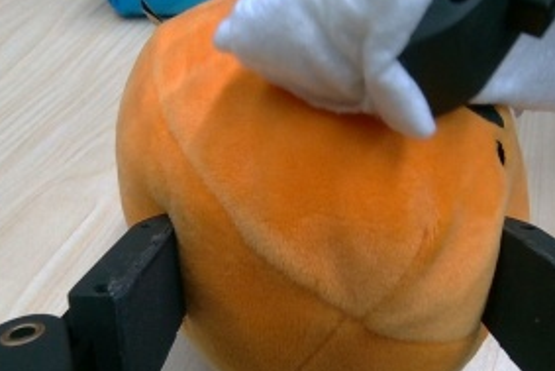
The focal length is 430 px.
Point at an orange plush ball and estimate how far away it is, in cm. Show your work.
Position in the image: (336, 214)
Endpoints: (118, 141), (485, 296)
Size in the image = sqrt((485 - 118)^2 + (296 - 141)^2) = 398 px
Actual size ≈ 7.8 cm
Distance = focal length * actual size / size in the image = 430 * 7.8 / 398 = 8.4 cm
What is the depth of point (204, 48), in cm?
7.8
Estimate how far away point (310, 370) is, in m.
0.075
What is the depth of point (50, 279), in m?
0.168
